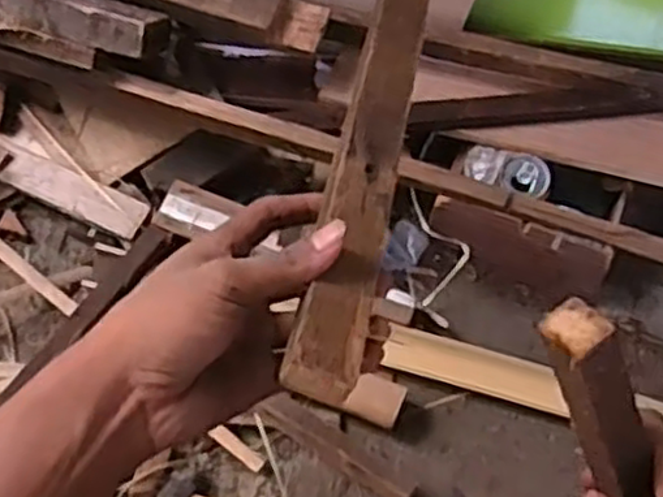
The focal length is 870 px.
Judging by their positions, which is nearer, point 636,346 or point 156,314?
point 156,314

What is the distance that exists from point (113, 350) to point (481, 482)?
608 mm

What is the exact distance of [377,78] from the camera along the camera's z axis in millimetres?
501

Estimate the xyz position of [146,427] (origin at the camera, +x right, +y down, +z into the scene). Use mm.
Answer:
(-78, 75, 378)

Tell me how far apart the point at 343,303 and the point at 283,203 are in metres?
0.086

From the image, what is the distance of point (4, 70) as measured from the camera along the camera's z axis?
1045 millimetres

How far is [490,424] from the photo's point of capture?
3.078 feet

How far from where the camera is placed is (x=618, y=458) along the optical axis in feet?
1.339

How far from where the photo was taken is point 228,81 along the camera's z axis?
1.063 m

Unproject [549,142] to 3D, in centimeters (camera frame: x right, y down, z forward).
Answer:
(23.8, -11.6, 93.4)

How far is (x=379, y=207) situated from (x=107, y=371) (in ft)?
0.510

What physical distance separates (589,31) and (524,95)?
16.8 centimetres

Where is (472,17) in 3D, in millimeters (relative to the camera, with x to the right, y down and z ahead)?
(174, -287, 1053)

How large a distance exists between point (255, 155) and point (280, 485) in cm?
36.5

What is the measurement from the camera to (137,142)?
103.4 cm

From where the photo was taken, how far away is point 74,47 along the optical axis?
923 millimetres

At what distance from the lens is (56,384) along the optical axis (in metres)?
0.366

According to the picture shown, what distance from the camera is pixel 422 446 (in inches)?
36.30

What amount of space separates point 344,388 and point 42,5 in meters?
0.705
